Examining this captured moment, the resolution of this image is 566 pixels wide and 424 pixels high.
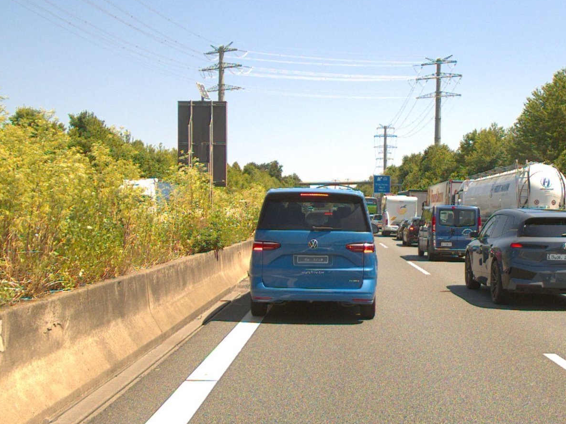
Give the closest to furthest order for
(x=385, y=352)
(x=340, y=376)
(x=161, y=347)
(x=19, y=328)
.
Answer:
(x=19, y=328)
(x=340, y=376)
(x=385, y=352)
(x=161, y=347)

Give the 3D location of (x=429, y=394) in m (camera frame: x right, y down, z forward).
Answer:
(1.27, 1.51, 6.64)

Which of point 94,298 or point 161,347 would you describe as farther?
point 161,347

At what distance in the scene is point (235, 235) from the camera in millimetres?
18122

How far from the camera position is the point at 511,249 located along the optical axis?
515 inches

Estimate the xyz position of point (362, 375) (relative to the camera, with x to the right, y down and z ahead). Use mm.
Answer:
(767, 1511, 7426)

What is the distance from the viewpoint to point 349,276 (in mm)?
10891

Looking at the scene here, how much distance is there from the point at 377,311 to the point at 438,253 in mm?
16894

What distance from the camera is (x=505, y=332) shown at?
10.2 metres

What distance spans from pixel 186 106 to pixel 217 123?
34.8 inches

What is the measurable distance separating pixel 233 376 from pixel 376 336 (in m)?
3.04

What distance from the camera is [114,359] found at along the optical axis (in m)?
7.68

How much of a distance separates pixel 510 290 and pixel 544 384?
6400mm

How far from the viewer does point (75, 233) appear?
7336mm

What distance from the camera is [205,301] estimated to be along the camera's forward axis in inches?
503

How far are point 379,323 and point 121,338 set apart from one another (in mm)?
4172

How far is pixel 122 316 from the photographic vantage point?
852 centimetres

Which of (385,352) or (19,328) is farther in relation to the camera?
(385,352)

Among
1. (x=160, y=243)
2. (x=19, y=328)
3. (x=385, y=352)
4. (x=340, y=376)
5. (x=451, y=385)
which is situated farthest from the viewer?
(x=160, y=243)

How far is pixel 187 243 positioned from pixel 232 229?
448 centimetres

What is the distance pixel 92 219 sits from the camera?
8.09 meters

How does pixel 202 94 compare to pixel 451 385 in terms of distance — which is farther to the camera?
pixel 202 94

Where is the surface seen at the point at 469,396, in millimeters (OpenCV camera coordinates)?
(1599, 1509, 6527)
